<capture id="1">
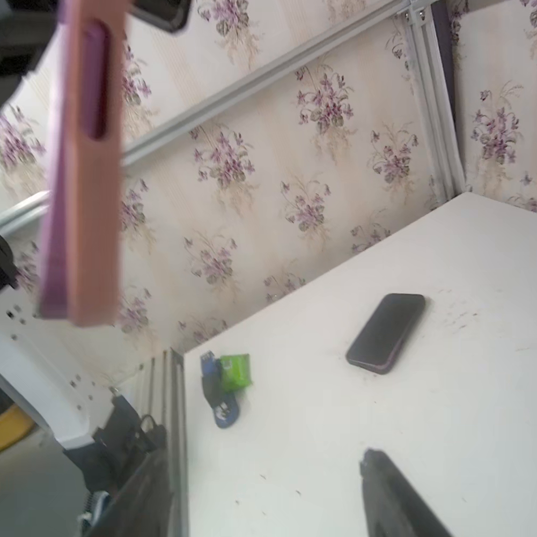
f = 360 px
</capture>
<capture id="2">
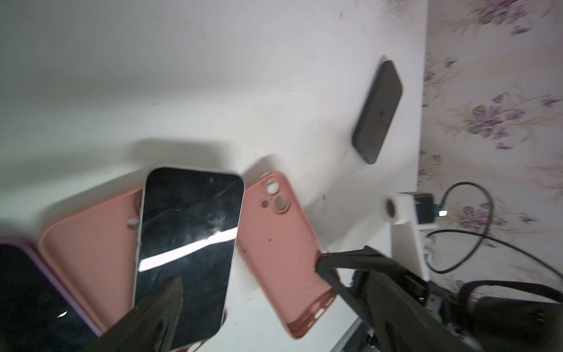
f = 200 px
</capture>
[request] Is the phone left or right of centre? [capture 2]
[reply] Left
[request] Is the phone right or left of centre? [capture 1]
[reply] Right
